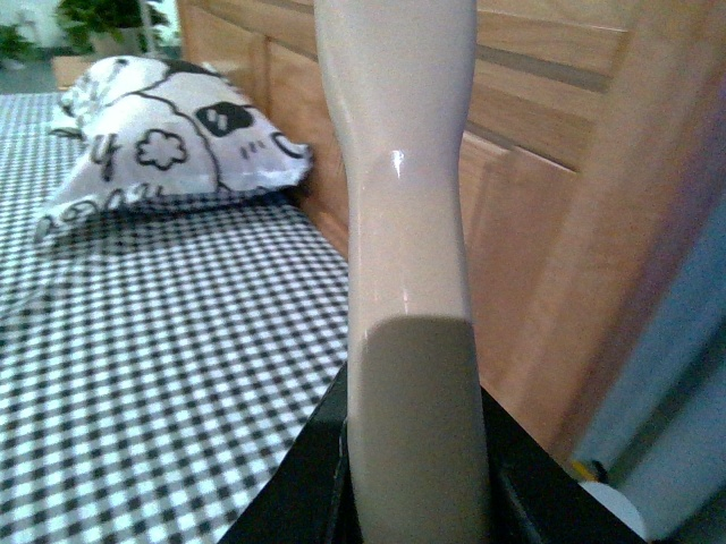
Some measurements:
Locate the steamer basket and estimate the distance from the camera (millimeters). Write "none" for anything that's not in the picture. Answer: none
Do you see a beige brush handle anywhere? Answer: Yes.
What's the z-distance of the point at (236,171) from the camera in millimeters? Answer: The camera is 682 mm from the point at (236,171).
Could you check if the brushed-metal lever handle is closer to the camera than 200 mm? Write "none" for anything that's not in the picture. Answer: none
